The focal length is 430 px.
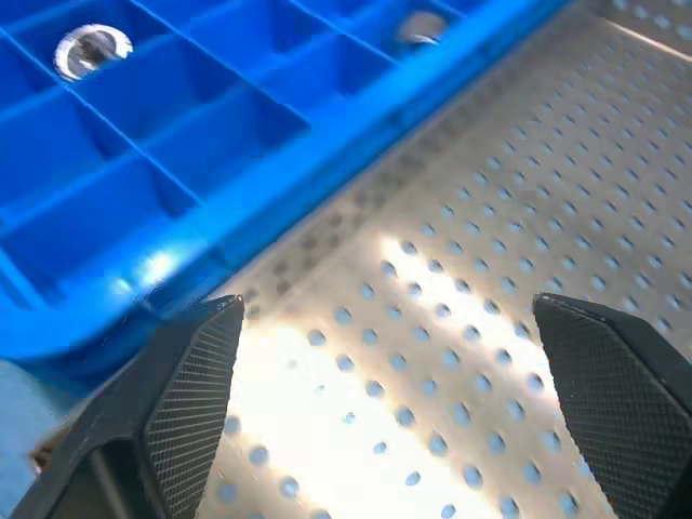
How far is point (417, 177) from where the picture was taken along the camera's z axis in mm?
227

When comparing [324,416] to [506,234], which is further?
[506,234]

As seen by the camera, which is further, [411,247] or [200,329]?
[411,247]

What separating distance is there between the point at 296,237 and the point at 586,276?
14.5 centimetres

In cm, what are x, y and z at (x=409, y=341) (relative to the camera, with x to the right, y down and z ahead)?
(3.0, 3.5, 18.6)

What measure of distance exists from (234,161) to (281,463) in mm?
147

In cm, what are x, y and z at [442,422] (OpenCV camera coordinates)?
(4.1, 6.5, 17.1)

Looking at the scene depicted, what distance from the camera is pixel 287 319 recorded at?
0.602 feet

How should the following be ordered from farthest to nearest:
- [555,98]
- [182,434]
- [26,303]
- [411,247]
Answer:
[555,98], [411,247], [26,303], [182,434]

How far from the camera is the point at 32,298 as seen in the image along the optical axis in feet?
0.392

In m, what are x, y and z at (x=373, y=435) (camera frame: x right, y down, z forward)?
(0.013, 0.068, 0.166)

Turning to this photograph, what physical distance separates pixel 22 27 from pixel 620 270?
0.331 m

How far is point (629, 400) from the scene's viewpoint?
0.069m

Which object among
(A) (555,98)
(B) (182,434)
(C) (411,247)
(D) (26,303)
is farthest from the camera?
(A) (555,98)

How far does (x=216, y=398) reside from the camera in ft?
0.271

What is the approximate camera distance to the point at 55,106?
0.196 meters

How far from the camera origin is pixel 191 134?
0.641 feet

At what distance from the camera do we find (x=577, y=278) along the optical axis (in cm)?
21.1

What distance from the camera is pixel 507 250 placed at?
215mm

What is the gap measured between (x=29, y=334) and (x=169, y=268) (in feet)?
0.128

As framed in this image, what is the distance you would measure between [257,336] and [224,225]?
0.197 feet

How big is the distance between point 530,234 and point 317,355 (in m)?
0.128

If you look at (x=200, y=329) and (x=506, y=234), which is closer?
(x=200, y=329)
